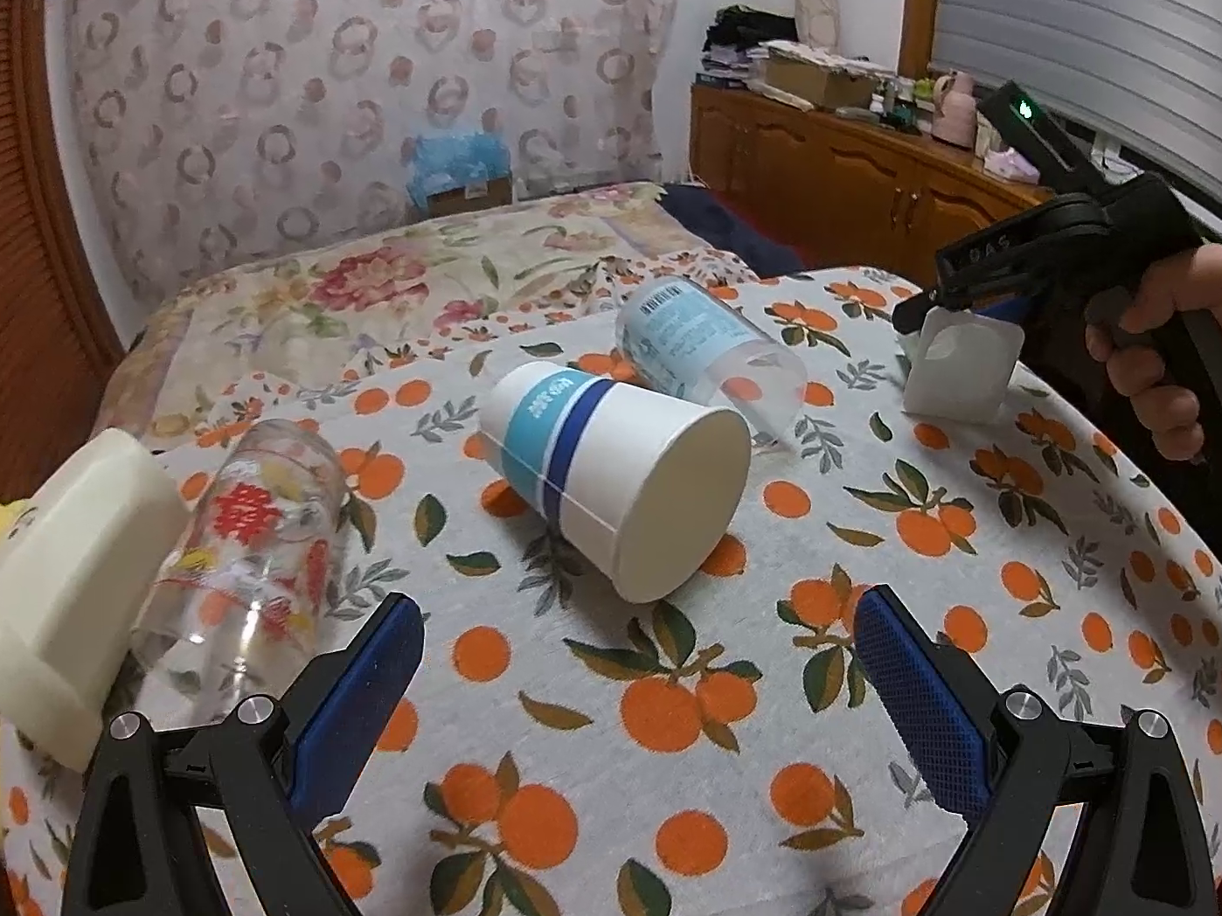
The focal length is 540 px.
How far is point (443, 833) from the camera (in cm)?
12.3
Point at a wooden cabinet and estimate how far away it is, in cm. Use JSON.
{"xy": [860, 190], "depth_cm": 136.0}
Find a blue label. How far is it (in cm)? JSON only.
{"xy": [707, 352], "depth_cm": 21.3}
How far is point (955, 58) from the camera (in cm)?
124.0
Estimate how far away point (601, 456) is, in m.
0.161
